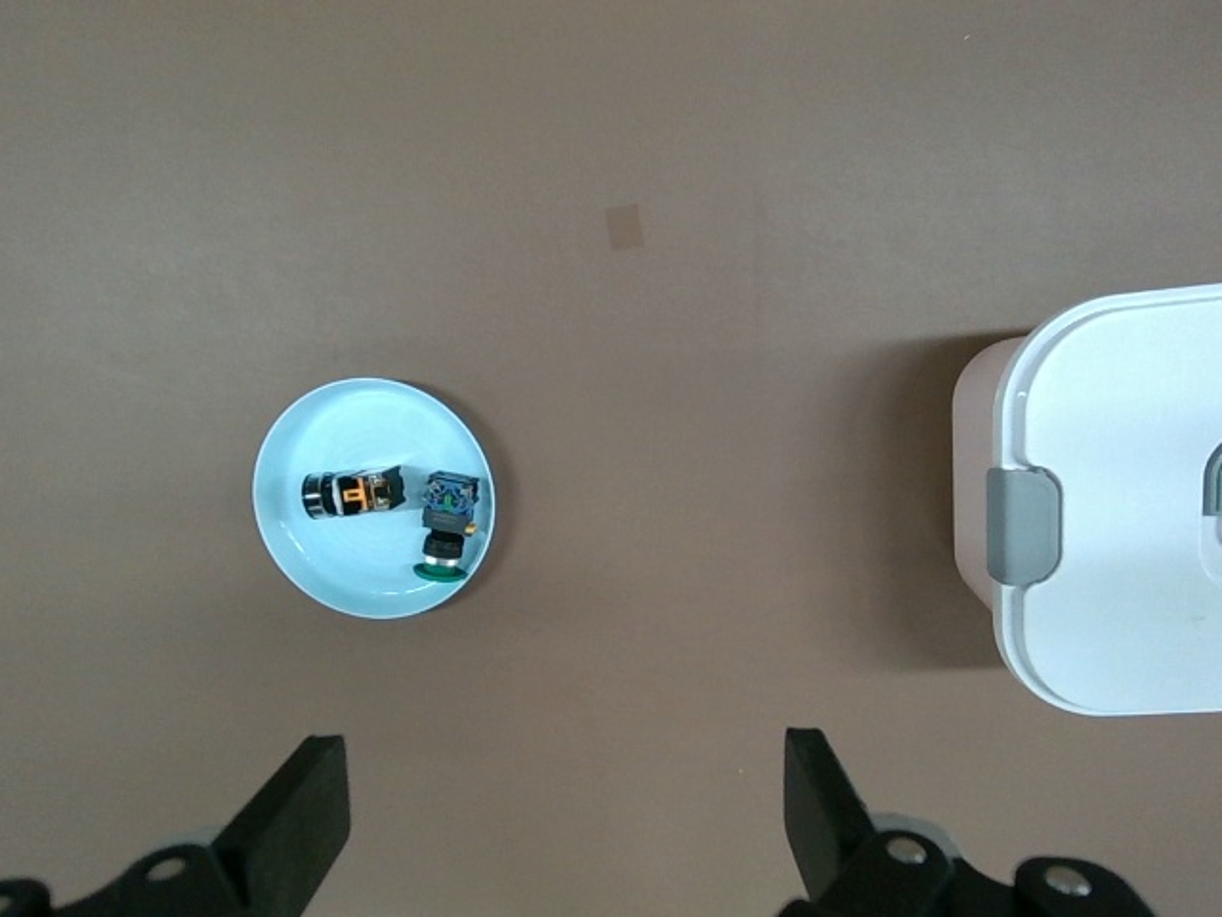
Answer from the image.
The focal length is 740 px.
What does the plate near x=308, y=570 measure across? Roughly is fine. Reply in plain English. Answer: Width-wise, the plate near x=308, y=570 comes in at 19 centimetres.
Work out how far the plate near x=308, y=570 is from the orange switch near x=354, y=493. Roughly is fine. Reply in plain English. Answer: The distance separating the plate near x=308, y=570 and the orange switch near x=354, y=493 is roughly 9 centimetres.
